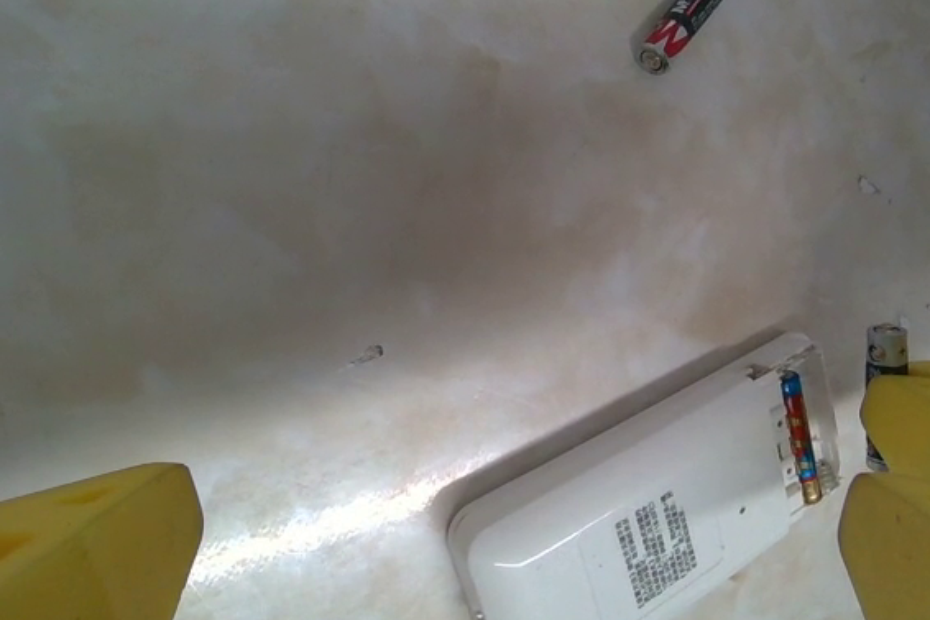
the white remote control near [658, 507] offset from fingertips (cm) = 3.5 to the right, 5.6 down, 5.2 forward
